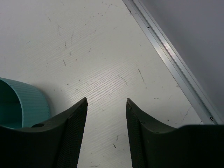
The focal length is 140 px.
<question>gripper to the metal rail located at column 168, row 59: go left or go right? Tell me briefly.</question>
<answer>Right for the metal rail located at column 168, row 59.</answer>
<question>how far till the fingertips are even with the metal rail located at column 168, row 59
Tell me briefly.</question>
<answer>0.156 metres from the fingertips.</answer>
